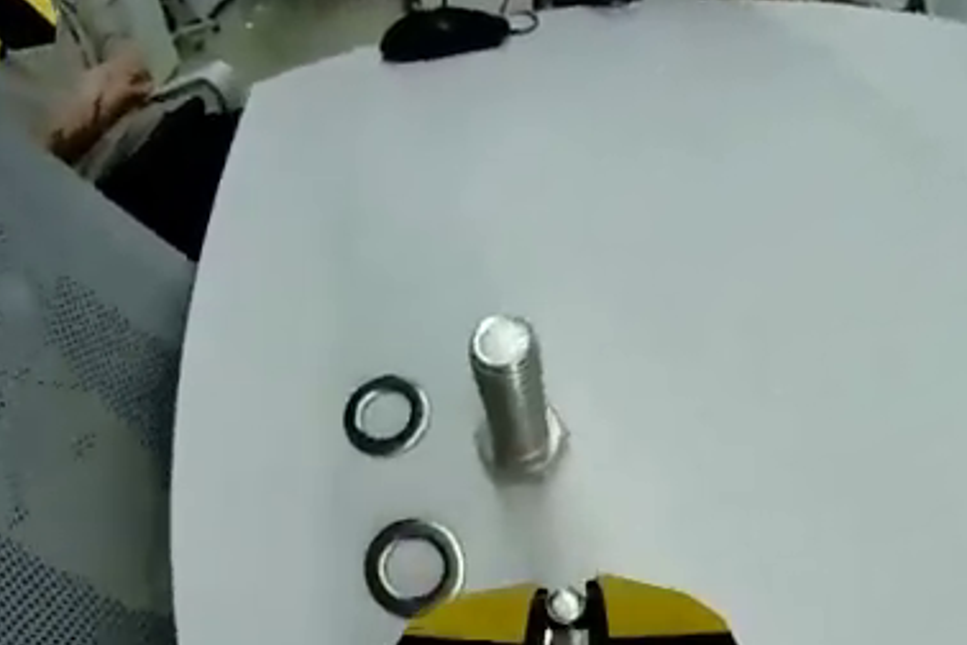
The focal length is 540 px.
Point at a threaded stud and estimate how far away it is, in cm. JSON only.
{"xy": [510, 398], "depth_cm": 15.5}
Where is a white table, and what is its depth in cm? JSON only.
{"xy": [919, 244], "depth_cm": 26.1}
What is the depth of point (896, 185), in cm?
29.4
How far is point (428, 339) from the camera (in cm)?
23.5
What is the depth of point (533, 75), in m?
0.379
